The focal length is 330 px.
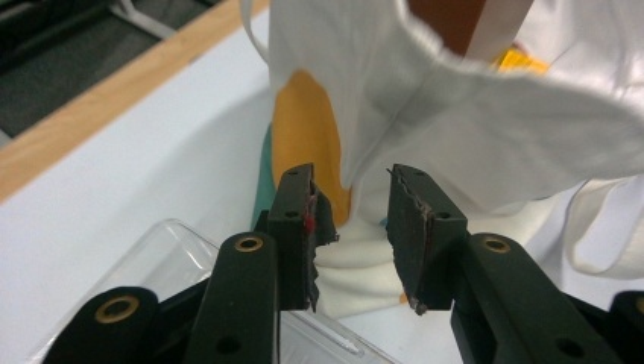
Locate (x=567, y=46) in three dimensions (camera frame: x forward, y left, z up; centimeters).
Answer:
(29.2, -21.9, 12.2)

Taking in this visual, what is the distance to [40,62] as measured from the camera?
4.520 feet

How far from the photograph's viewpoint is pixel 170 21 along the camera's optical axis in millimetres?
1534

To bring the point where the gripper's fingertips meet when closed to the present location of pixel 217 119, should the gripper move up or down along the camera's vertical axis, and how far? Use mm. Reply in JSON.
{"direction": "up", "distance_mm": 64}

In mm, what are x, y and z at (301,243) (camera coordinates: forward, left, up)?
(76, 5, -14)

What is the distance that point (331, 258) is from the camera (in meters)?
0.208

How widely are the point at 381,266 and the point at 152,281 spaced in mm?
162

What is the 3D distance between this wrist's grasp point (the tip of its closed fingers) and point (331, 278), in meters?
0.114

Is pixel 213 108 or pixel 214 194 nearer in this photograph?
pixel 214 194

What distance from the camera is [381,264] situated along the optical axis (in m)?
0.213

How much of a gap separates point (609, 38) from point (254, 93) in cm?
31.9

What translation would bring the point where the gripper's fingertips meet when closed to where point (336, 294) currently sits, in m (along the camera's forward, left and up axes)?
(0.101, 0.001, -0.071)

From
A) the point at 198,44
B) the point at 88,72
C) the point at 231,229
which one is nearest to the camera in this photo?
the point at 231,229

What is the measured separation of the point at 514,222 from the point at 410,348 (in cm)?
11.7

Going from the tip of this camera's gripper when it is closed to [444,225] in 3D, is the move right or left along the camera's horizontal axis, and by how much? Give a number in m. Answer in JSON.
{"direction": "right", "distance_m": 0.017}

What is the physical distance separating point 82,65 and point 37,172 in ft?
4.441

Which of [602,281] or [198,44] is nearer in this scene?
[602,281]

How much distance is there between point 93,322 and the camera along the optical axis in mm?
53

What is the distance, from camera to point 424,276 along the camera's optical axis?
0.079 m

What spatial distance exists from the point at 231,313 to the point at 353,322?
0.184 m

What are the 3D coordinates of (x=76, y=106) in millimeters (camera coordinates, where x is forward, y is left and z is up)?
(366, 275, 85)

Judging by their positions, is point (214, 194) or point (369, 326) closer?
point (369, 326)

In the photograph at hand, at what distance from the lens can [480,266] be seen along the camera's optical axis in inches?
2.52

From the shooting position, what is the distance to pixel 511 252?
2.65 inches

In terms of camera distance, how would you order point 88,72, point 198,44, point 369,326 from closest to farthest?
point 369,326 → point 198,44 → point 88,72

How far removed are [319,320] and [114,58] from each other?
5.198 ft

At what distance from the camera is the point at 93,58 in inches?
54.63
